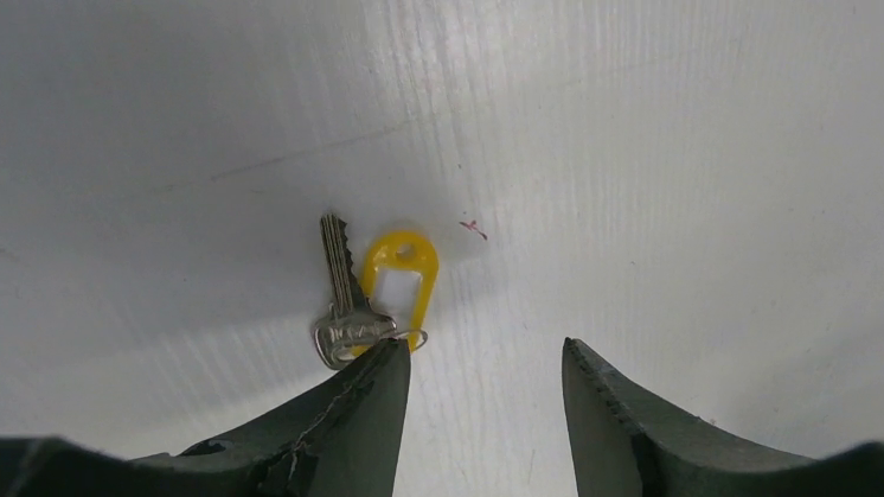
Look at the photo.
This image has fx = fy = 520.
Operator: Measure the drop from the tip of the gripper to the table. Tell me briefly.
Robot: To bring its tips level with the table, the hand must descend 0.031 meters.
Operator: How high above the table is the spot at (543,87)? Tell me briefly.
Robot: Measured up from the table, the spot at (543,87) is at 0.000 meters.
